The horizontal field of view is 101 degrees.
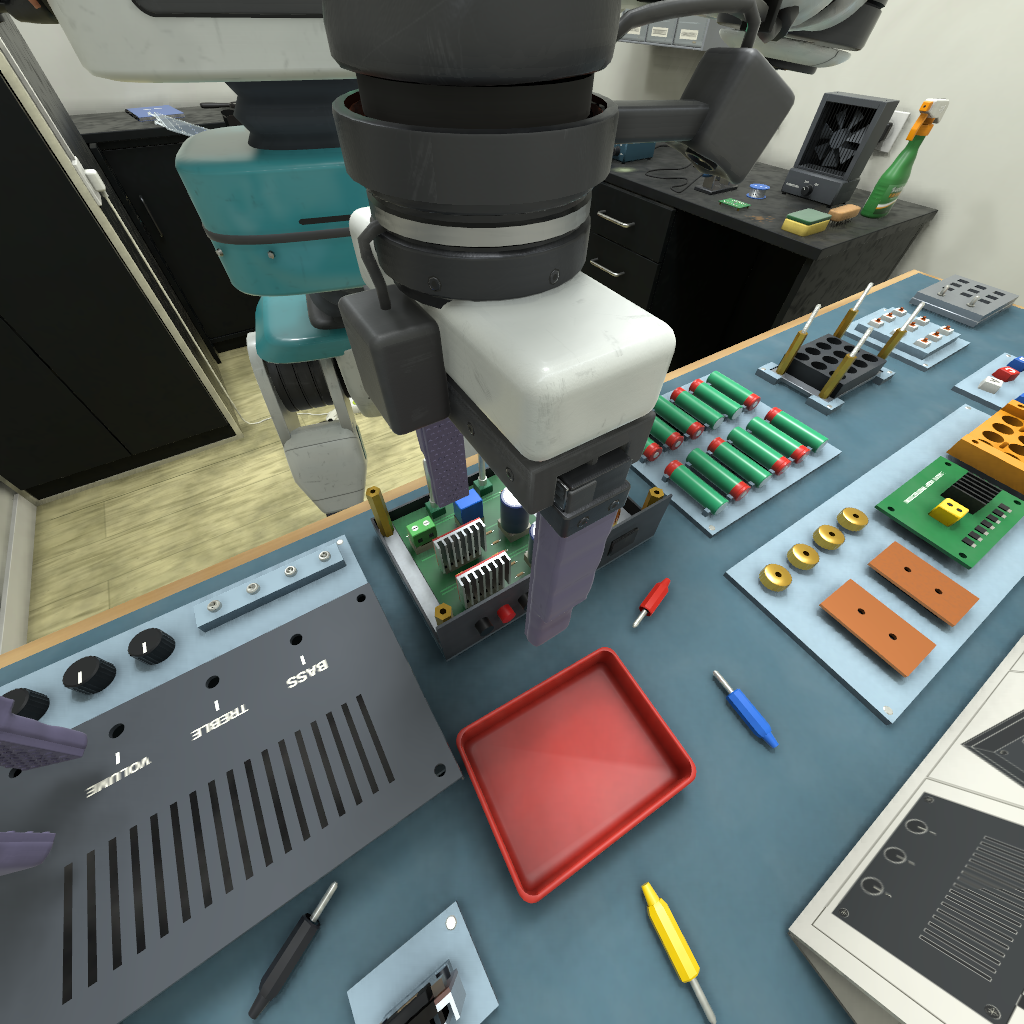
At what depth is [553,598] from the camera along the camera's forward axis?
0.580 feet

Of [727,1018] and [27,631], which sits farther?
[27,631]

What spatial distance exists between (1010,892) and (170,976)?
0.376 meters

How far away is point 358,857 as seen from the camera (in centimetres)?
24.1

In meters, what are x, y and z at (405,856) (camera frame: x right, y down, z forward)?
(-0.061, 0.199, 0.242)

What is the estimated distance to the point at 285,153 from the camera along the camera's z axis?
399 mm

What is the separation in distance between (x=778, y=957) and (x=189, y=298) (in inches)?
97.90

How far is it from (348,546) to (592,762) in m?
0.255

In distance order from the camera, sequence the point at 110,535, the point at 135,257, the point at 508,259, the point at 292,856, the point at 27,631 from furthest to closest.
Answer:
the point at 110,535, the point at 135,257, the point at 27,631, the point at 292,856, the point at 508,259

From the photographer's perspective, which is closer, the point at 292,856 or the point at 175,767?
the point at 292,856

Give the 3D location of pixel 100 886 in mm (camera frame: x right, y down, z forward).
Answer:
(-194, 176, 197)

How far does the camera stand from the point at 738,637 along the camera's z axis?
327 mm

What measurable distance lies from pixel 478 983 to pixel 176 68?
627 mm

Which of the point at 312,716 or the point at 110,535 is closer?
the point at 312,716

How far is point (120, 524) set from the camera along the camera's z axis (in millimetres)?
1372

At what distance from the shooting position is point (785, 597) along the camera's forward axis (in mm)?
342

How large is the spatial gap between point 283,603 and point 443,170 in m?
0.330

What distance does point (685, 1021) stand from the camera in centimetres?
20.4

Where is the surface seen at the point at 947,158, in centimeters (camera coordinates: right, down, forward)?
(115.1, -93.4, 110.7)

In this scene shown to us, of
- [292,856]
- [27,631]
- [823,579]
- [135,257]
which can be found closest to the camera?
[292,856]

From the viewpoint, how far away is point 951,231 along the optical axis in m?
1.154

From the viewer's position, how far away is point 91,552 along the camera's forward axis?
130.3 cm
